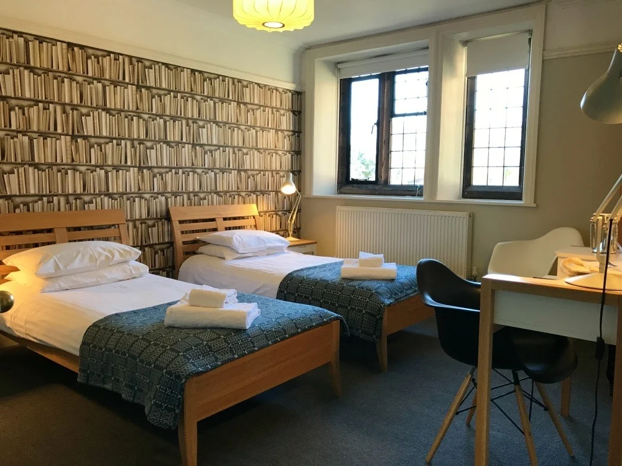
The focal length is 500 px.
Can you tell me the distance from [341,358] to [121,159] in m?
2.37

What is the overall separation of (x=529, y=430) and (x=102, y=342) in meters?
1.95

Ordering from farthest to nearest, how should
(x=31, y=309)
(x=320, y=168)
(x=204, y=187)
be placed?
(x=320, y=168) > (x=204, y=187) > (x=31, y=309)

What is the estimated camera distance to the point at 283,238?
4840mm

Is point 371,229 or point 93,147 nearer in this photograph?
point 93,147

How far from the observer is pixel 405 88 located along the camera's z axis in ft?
17.4

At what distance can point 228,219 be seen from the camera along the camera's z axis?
4.98 m

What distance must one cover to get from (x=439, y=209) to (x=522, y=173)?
0.80 m

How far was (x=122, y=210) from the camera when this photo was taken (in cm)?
407

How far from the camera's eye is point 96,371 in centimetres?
241

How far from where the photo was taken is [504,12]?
168 inches

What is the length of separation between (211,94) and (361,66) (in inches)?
69.3

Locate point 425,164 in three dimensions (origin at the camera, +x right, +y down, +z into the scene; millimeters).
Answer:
(1104, -665, 4852)

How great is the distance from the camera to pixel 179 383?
204 centimetres

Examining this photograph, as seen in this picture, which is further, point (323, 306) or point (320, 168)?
point (320, 168)

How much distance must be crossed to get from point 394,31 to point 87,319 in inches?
155

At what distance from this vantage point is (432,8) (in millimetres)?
4359

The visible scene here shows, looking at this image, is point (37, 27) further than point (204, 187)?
No

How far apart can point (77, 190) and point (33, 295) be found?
106 cm

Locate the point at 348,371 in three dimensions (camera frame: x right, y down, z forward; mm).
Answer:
(242, 894, 3225)

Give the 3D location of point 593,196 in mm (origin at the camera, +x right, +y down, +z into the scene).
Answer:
(2270, -297, 4027)

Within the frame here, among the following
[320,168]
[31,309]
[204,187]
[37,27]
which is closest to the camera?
[31,309]

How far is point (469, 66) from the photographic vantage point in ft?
15.5
